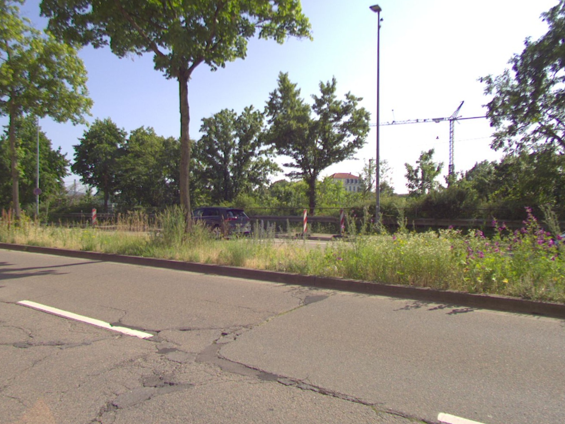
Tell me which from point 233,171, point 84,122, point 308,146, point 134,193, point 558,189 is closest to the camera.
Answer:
point 84,122

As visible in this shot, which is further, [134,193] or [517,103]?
[134,193]

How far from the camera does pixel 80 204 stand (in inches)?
1677

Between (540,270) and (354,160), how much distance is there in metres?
18.3

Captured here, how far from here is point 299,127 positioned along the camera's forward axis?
21.1 meters

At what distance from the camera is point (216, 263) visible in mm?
9013

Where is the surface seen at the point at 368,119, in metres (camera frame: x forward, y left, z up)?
(22.74, -4.56, 4.77)

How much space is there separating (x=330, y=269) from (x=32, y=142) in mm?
43008

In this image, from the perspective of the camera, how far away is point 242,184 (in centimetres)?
3018

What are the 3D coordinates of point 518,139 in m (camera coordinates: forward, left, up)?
(19.68, -10.62, 3.18)

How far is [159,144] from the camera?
36332 mm

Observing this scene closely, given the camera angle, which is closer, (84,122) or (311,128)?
(84,122)

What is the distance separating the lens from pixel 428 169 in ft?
79.2

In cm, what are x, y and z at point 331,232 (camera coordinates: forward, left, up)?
(2158, -240, -100)

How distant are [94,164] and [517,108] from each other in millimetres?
28363

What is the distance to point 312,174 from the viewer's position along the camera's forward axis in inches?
913

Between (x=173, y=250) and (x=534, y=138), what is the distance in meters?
15.7

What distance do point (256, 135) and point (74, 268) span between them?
67.5 feet

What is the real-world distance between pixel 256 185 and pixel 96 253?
69.1 ft

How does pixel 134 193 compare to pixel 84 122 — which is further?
pixel 134 193

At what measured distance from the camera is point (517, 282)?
6.18 metres

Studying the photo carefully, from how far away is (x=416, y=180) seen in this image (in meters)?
23.9

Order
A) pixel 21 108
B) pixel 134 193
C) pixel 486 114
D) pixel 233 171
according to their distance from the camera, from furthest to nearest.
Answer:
pixel 134 193, pixel 233 171, pixel 486 114, pixel 21 108
